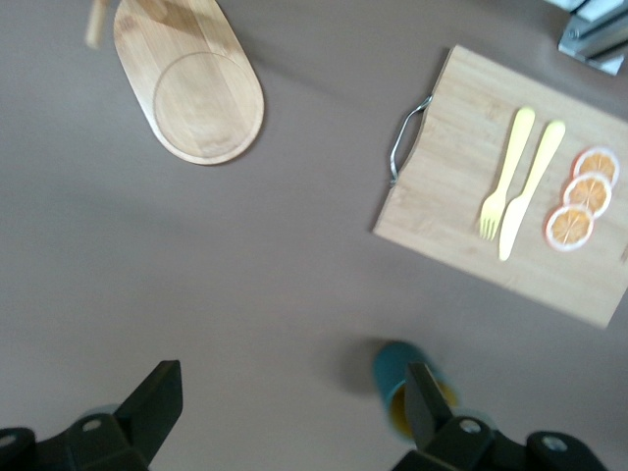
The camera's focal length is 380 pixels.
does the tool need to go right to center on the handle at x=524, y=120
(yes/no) Yes
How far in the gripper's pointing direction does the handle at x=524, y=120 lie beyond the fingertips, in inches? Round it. 12 in
